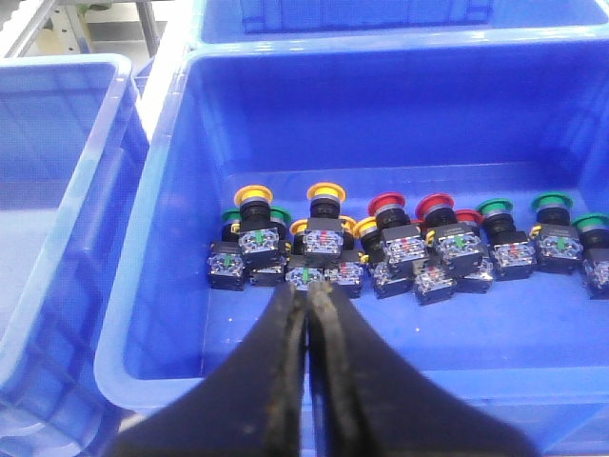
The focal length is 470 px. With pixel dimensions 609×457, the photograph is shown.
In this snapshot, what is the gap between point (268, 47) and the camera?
1.438 feet

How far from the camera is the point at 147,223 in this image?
312 millimetres

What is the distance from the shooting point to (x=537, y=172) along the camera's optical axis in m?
0.535

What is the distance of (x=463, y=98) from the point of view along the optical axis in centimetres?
47.3

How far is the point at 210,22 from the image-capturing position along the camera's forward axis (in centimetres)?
52.1

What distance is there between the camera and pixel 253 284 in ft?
1.475

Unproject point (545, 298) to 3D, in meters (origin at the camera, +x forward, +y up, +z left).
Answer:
(0.435, -0.084, -0.222)

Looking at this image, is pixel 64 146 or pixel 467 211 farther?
pixel 64 146

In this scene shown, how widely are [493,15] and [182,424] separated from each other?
0.797 metres

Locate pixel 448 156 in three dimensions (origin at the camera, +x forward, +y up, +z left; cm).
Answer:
(53.5, 5.8, -16.4)

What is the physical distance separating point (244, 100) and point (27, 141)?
0.804ft

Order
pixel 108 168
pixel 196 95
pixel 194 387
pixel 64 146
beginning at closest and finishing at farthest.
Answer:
1. pixel 194 387
2. pixel 108 168
3. pixel 196 95
4. pixel 64 146

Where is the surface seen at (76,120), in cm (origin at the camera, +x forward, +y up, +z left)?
(48.7, 9.0, 23.7)

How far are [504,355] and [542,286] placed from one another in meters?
0.084

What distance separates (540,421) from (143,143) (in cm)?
38.9

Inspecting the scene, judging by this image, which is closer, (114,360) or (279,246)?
(114,360)

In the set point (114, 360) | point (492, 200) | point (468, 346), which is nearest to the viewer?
point (114, 360)

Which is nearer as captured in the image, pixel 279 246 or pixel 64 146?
pixel 279 246

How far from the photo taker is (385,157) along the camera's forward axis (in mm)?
533

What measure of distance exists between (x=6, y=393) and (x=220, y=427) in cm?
26.0

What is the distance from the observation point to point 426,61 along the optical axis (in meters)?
0.439

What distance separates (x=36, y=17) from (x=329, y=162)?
69.9cm

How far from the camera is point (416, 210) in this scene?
18.21 inches
